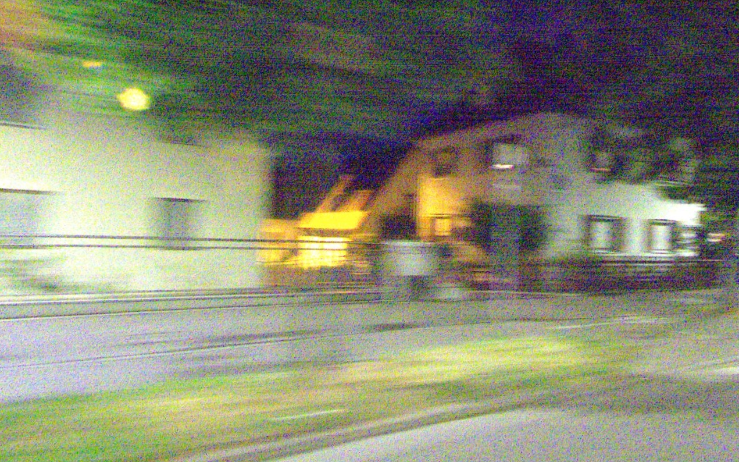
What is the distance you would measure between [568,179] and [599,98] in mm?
10488

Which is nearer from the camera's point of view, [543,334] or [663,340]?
[543,334]

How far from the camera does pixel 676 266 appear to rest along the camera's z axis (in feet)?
63.0

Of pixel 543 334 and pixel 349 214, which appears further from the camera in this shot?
pixel 349 214

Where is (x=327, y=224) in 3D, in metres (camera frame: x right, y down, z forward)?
(-2.78, -0.38, 38.35)

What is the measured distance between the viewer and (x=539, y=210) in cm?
1903

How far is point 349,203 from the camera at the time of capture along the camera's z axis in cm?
3683

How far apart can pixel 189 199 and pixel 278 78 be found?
1184cm

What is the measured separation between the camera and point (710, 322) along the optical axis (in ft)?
32.9

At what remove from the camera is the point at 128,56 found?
429cm

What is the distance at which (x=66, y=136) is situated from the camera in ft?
48.8

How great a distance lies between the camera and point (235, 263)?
17264mm

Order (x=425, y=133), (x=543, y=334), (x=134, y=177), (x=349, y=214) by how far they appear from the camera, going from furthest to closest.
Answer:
(x=349, y=214) → (x=425, y=133) → (x=134, y=177) → (x=543, y=334)

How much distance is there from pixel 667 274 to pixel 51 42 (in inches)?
794

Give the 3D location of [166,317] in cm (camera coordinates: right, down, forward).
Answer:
(-309, 127, 895)

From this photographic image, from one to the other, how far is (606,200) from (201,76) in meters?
20.7

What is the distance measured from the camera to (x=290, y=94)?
15.6 feet

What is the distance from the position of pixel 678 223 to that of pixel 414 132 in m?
12.5

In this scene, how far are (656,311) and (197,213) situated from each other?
1224 cm

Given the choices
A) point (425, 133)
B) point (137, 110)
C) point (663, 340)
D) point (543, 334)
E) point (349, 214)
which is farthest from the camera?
point (349, 214)

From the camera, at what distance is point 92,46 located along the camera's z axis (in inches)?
164

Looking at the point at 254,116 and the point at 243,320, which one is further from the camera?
the point at 243,320

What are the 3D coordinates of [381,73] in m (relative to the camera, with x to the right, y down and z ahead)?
(0.10, -1.22, 4.61)
